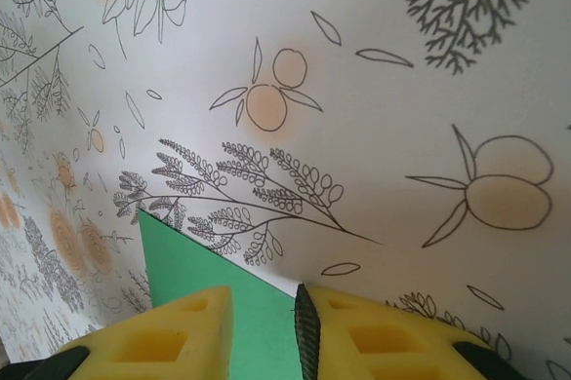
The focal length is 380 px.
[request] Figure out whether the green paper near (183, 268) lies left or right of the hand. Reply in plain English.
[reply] It's left for the green paper near (183, 268).
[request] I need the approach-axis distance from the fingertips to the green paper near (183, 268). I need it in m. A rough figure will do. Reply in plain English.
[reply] 0.03 metres from the fingertips.
